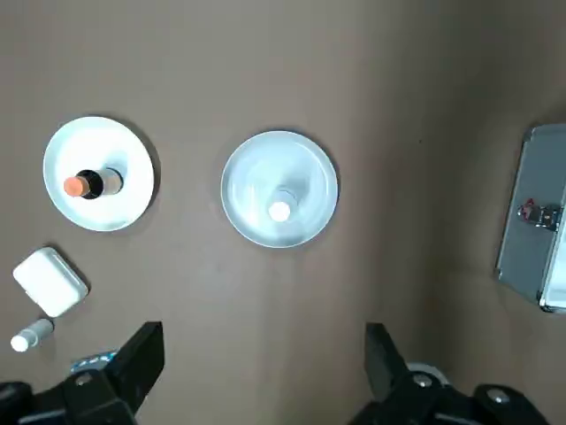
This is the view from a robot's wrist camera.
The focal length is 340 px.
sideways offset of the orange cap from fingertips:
Left: 28.7 centimetres.
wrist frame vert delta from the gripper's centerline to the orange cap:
Up: 5.3 centimetres.
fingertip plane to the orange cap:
32.0 centimetres.
